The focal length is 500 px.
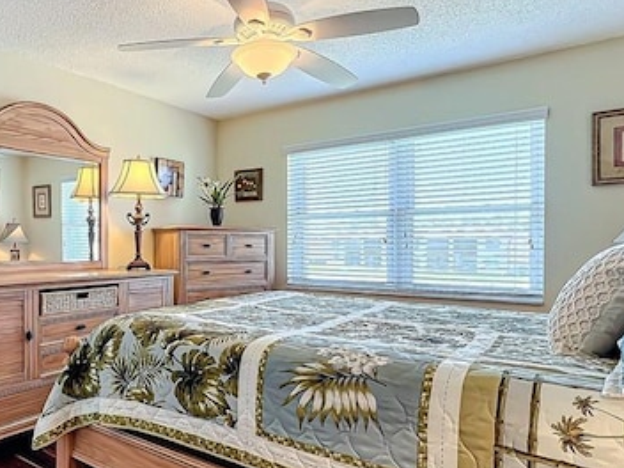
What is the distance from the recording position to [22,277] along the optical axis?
259 centimetres

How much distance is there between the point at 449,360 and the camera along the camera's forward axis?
58.7 inches

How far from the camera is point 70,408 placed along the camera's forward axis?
1875 mm

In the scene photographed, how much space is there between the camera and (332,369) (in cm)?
151

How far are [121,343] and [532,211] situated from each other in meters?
2.87

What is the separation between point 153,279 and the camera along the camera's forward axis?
336 cm

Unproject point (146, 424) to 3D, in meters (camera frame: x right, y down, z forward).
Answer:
(-0.61, 0.70, 1.74)

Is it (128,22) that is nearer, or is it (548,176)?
(128,22)

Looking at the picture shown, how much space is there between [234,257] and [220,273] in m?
0.19

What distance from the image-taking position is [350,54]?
3.34m

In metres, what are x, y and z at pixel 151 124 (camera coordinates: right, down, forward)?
(-1.38, -0.92, 4.10)

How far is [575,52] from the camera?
3.53m

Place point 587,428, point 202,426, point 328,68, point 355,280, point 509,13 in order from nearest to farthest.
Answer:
point 587,428
point 202,426
point 328,68
point 509,13
point 355,280

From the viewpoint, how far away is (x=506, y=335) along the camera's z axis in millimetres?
1974

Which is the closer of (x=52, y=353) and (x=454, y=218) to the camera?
(x=52, y=353)

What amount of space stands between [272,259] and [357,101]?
4.89 feet

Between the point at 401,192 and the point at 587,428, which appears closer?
the point at 587,428

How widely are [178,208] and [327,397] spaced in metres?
3.28

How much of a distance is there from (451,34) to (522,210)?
1.28 m

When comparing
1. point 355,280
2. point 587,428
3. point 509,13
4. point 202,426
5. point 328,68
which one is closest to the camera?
point 587,428

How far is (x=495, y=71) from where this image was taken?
12.3 feet

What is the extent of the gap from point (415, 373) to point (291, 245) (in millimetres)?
3189

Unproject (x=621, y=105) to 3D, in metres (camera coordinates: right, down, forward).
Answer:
(1.78, -0.75, 3.43)
